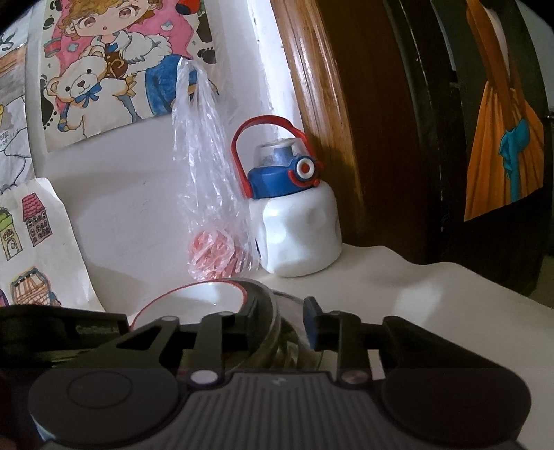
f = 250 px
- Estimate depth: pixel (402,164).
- Roughly 0.388 metres
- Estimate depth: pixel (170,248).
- Roughly 0.336 metres
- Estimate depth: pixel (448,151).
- Roughly 0.429 metres
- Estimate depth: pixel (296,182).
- Roughly 0.268 metres
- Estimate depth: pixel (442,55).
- Roughly 0.354 metres
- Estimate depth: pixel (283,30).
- Roughly 0.285 metres
